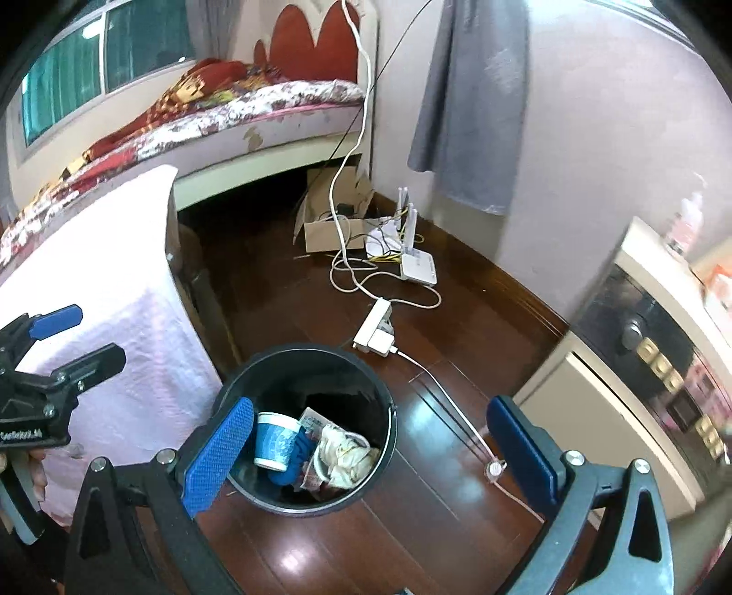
Report the depth value at the wooden floor @ (320,549). approximately 0.382 m
Where in the image do you see a white router, and how far from the camera (in m)? (417,263), 0.848 m
How much distance separates the camera from the spot at pixel (499,394)? approximately 0.610 m
the depth at the white power strip? approximately 0.654 m
